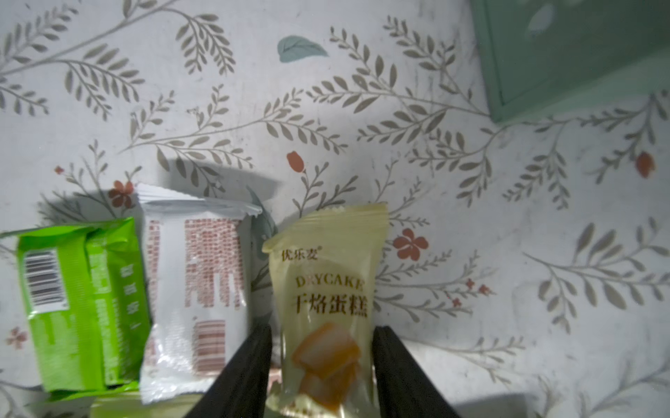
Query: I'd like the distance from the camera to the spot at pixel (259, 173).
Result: about 4.4 inches
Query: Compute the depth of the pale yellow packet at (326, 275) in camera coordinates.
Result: about 3.6 inches
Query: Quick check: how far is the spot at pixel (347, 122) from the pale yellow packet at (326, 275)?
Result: about 2.6 inches
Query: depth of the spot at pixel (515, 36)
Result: about 3.5 inches
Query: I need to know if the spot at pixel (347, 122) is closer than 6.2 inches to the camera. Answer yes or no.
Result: yes
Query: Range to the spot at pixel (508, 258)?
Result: about 4.3 inches
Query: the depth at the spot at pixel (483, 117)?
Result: about 4.3 inches
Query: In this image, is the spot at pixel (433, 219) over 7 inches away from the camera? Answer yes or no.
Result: no
